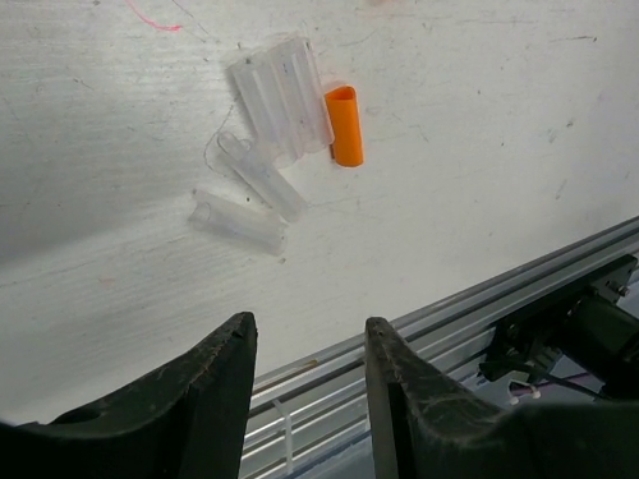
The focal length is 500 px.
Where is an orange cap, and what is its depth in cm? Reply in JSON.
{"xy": [343, 106], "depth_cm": 18.9}
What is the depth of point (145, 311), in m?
0.198
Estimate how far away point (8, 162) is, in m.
0.144
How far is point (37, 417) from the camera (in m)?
0.194
